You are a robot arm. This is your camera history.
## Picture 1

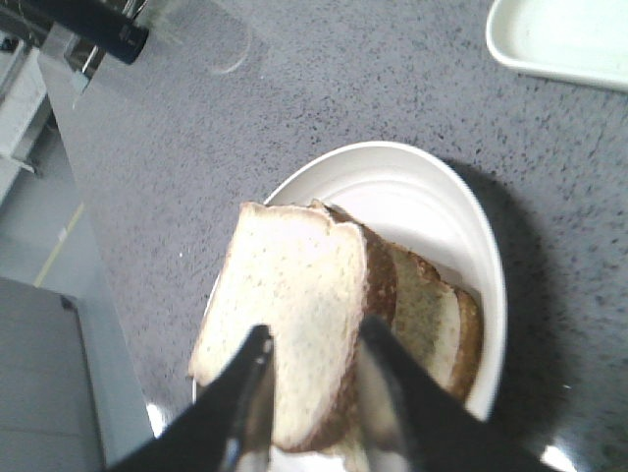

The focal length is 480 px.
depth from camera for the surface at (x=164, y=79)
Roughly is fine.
650 mm

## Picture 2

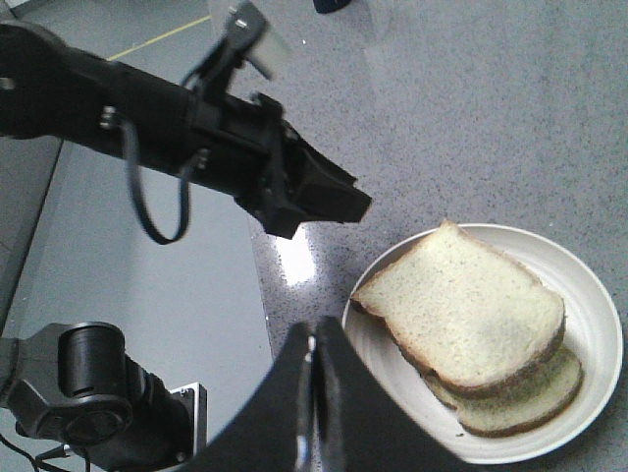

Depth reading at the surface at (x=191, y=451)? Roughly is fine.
494 mm

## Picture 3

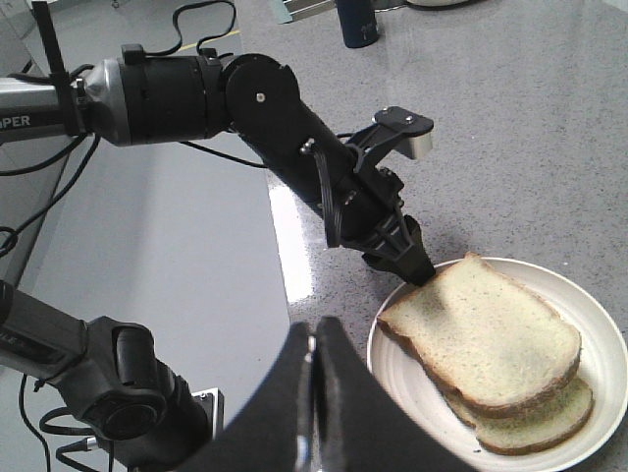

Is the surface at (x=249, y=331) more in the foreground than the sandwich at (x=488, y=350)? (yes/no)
no

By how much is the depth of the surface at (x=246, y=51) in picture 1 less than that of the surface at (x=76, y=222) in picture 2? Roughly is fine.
1785 mm

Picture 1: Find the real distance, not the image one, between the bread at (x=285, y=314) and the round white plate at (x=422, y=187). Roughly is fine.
92 mm

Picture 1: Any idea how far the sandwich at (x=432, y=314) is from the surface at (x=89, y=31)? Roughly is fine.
761 mm

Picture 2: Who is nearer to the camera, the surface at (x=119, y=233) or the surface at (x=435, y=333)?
the surface at (x=435, y=333)

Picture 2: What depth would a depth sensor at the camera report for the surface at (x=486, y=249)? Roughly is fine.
369 mm

